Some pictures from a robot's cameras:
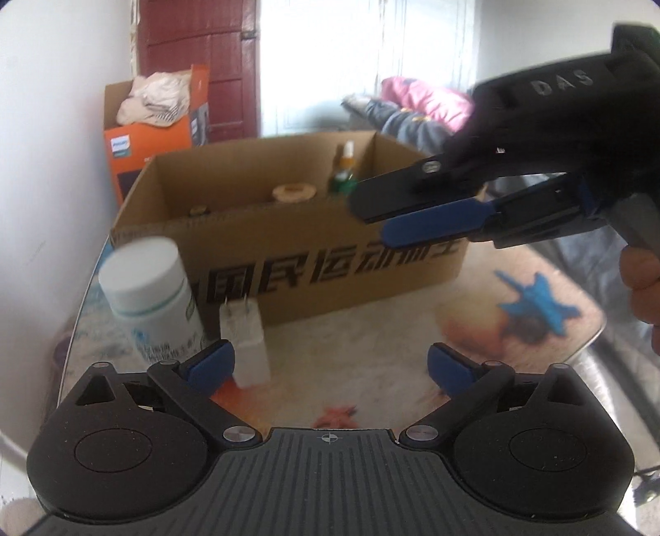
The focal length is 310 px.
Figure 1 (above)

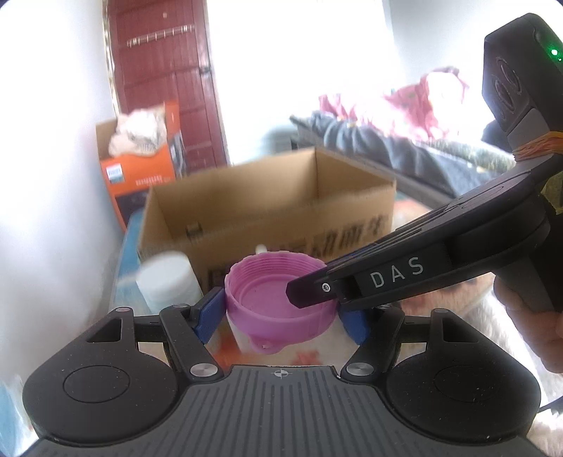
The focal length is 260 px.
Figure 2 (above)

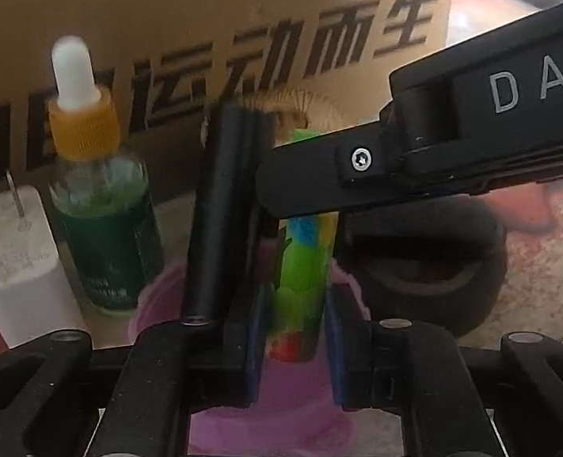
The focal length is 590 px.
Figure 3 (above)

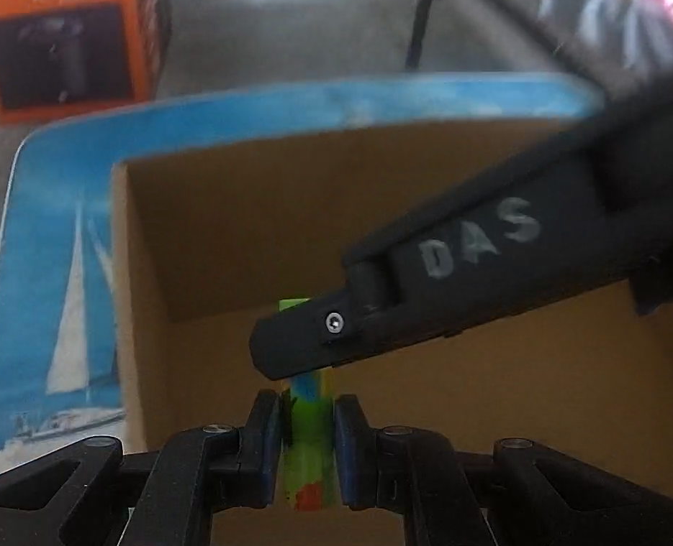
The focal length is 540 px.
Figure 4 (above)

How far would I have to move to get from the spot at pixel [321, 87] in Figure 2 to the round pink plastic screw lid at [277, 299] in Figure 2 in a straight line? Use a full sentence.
distance from the spot at pixel [321, 87] in Figure 2 to the round pink plastic screw lid at [277, 299] in Figure 2 is roughly 87.4 inches
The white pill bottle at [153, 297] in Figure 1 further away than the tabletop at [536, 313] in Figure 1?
No.
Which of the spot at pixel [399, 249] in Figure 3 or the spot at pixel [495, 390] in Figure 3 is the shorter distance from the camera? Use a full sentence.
Of the spot at pixel [495, 390] in Figure 3 and the spot at pixel [399, 249] in Figure 3, the one nearer the lens is the spot at pixel [495, 390] in Figure 3.
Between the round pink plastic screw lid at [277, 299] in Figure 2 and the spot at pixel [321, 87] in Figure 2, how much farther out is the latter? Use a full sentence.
The distance from the camera to the spot at pixel [321, 87] in Figure 2 minus the distance to the round pink plastic screw lid at [277, 299] in Figure 2 comes out to 71.2 inches.
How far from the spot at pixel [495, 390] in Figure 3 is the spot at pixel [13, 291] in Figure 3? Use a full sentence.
distance from the spot at pixel [13, 291] in Figure 3 to the spot at pixel [495, 390] in Figure 3 is roughly 5.0 inches
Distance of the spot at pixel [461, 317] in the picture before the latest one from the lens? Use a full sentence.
The range from the camera to the spot at pixel [461, 317] in the picture before the latest one is 7.5 inches.
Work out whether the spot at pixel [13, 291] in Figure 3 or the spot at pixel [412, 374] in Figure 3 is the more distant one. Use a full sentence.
Between the spot at pixel [13, 291] in Figure 3 and the spot at pixel [412, 374] in Figure 3, the more distant from the lens is the spot at pixel [13, 291] in Figure 3.
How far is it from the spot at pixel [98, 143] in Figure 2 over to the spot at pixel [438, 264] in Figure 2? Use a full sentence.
distance from the spot at pixel [98, 143] in Figure 2 to the spot at pixel [438, 264] in Figure 2 is roughly 59.5 inches
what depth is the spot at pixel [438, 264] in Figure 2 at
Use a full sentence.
The distance from the camera to the spot at pixel [438, 264] in Figure 2 is 2.7 inches.
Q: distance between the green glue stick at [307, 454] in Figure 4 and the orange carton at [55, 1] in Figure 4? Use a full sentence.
The orange carton at [55, 1] in Figure 4 lies at a distance from the green glue stick at [307, 454] in Figure 4 of about 45.2 inches.
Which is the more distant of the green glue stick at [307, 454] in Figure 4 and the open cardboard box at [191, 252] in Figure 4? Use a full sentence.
Given the green glue stick at [307, 454] in Figure 4 and the open cardboard box at [191, 252] in Figure 4, the farther one from the lens is the open cardboard box.
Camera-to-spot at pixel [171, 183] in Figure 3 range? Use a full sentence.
From the lens, the spot at pixel [171, 183] in Figure 3 is about 9.5 inches away.
